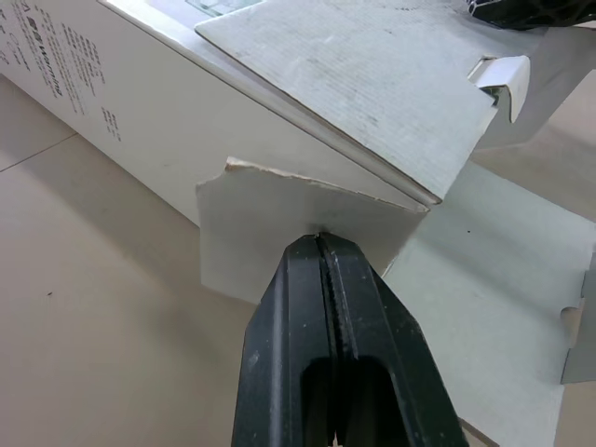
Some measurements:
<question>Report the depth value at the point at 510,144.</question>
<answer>About 25 cm</answer>
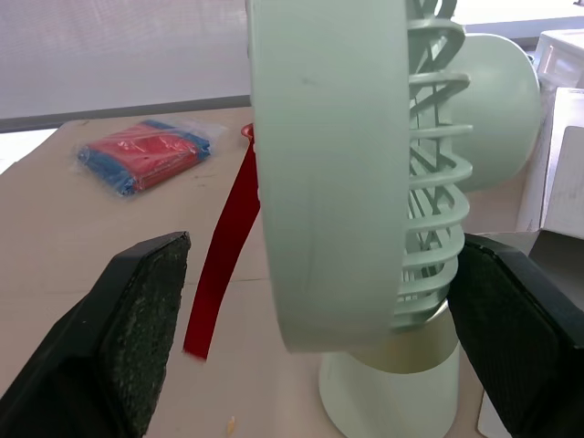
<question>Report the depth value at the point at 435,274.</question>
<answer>About 7 cm</answer>
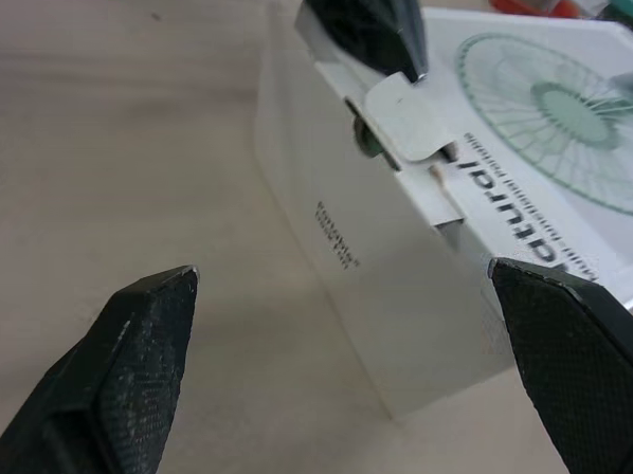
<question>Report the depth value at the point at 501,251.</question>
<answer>About 11 cm</answer>
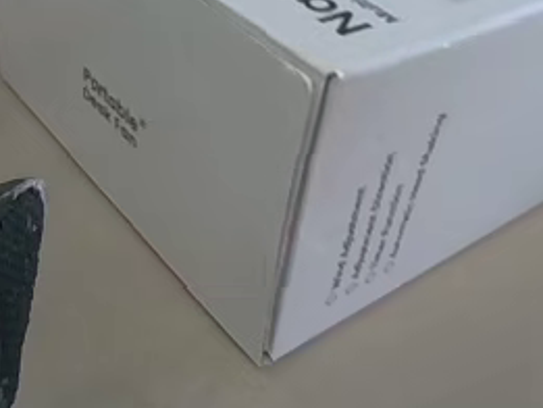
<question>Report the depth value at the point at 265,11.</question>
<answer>About 15 cm</answer>
